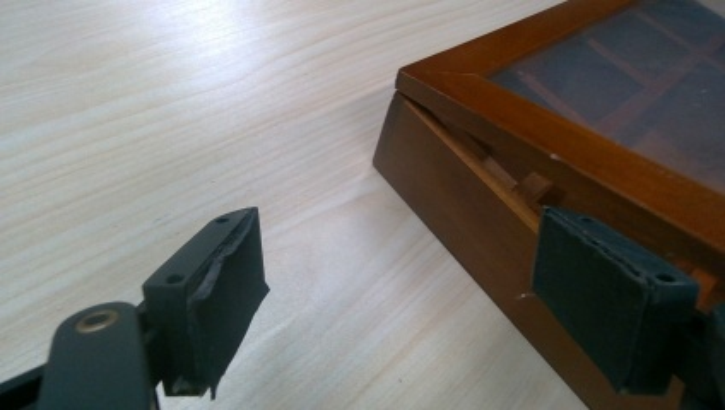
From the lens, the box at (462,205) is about 6 inches away.
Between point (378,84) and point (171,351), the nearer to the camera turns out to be point (171,351).
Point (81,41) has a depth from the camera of 8 inches.
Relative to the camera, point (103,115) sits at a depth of 7 inches.
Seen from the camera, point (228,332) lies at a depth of 3 inches.
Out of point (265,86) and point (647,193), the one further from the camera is point (265,86).
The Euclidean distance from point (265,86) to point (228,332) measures 7 inches.
